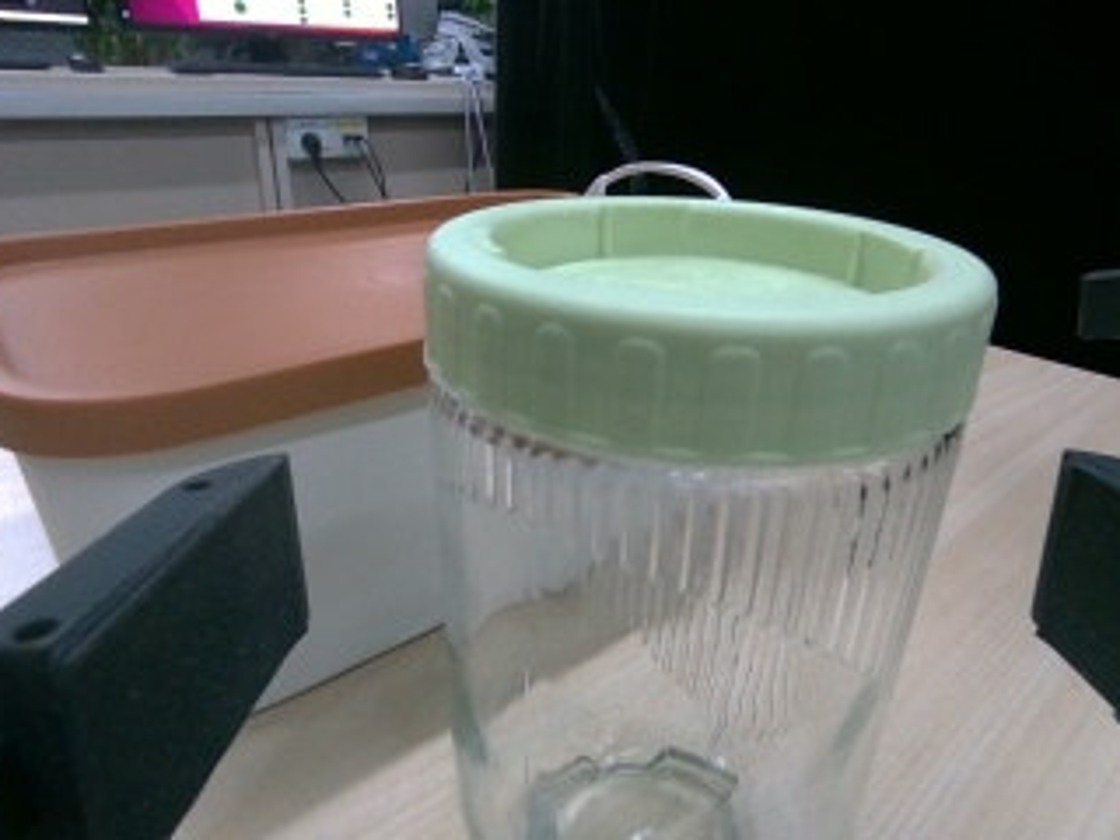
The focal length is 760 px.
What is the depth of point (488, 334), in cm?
8.7
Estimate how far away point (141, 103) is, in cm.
129.3
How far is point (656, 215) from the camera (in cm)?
13.9
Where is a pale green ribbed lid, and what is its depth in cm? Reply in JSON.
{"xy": [694, 330], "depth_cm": 7.7}
